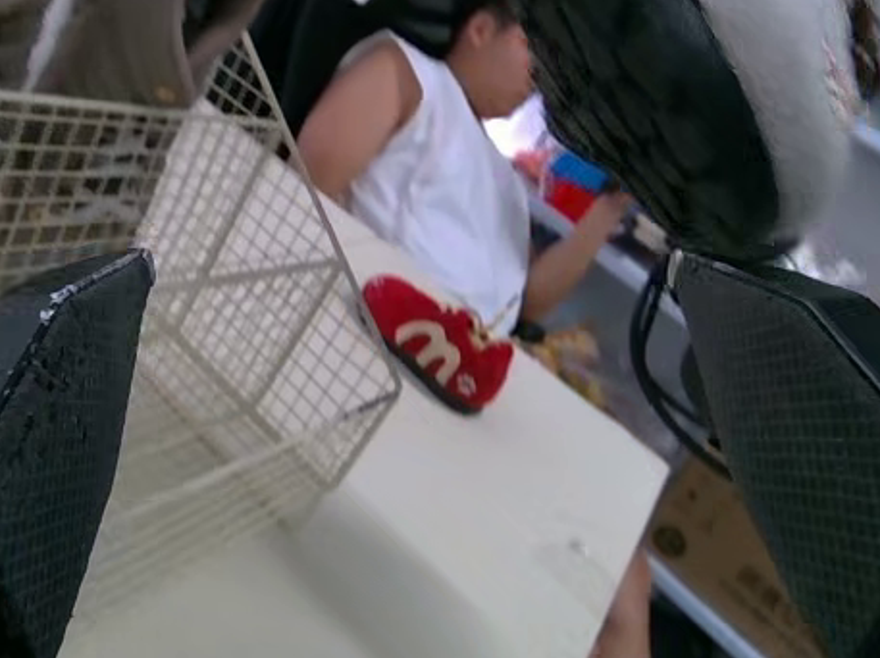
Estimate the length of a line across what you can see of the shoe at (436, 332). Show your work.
Actual size ≈ 6.6 cm
Edges: (408, 368), (456, 308)
Size in the image = √((456 − 408)² + (368 − 308)²) = 77 px
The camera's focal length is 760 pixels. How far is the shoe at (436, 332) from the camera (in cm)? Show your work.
Distance from the camera = focal length × actual size ÷ size in the image = 760 × 6.6 ÷ 77 = 65.1 cm
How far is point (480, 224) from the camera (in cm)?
124.3
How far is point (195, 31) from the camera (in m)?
0.333
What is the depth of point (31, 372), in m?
0.066
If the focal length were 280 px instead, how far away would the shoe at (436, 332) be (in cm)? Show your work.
Distance from the camera = focal length × actual size ÷ size in the image = 280 × 6.6 ÷ 77 = 24.0 cm
